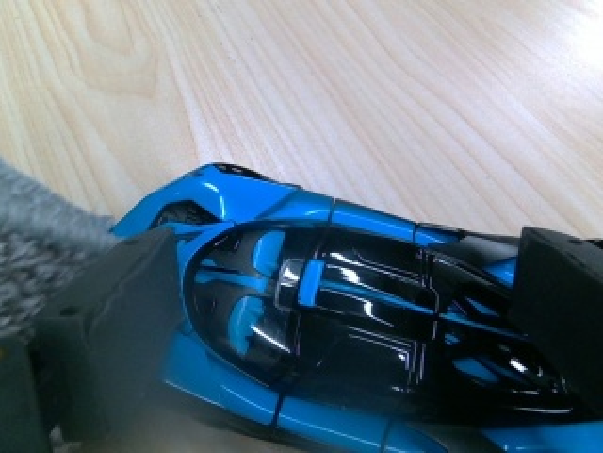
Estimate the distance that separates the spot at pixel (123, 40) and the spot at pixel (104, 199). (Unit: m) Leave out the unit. 0.087
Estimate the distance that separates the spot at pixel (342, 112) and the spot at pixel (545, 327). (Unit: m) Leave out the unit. 0.118
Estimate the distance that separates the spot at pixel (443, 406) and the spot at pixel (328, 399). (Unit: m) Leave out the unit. 0.025
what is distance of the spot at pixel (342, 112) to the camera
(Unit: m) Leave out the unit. 0.170
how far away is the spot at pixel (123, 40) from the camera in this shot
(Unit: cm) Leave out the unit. 18.5
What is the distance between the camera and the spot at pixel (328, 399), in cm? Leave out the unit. 9.0
